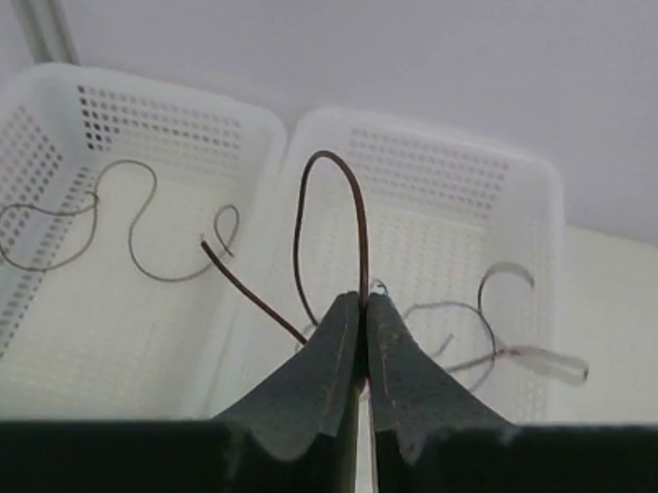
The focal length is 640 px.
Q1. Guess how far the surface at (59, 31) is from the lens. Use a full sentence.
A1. The estimated depth of the surface at (59, 31) from the camera is 62.2 cm.

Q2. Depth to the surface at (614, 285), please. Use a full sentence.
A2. The distance between the lens and the surface at (614, 285) is 69.4 cm.

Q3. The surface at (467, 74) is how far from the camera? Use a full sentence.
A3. Along the camera's viewing axis, the surface at (467, 74) is 56.9 cm out.

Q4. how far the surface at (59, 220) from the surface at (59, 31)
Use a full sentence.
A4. distance from the surface at (59, 220) to the surface at (59, 31) is roughly 18.5 cm

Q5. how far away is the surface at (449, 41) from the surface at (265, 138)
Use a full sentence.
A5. The surface at (449, 41) lies at a distance from the surface at (265, 138) of about 19.8 cm.

